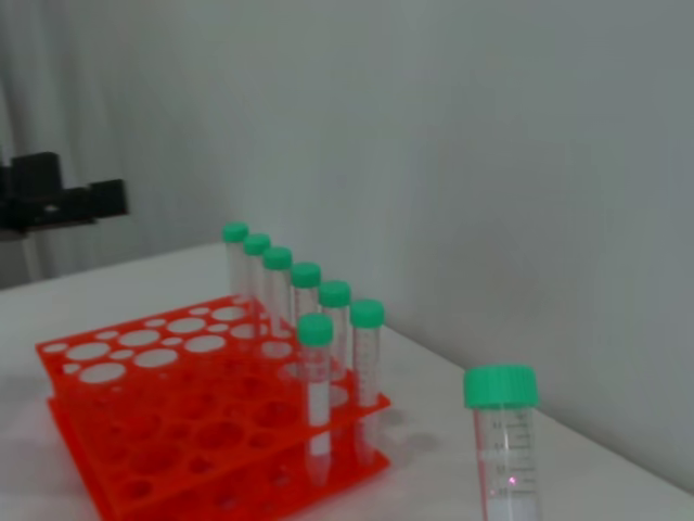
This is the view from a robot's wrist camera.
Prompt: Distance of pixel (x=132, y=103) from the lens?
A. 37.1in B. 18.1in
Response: A.

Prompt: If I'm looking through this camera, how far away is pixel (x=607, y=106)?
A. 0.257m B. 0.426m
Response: B.

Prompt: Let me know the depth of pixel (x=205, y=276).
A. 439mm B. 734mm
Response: B.

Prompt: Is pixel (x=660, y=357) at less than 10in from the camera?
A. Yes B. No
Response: B.

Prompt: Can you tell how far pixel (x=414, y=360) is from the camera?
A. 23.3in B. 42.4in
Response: A.

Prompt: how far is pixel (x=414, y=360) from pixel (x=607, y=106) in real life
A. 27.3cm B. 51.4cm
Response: A.

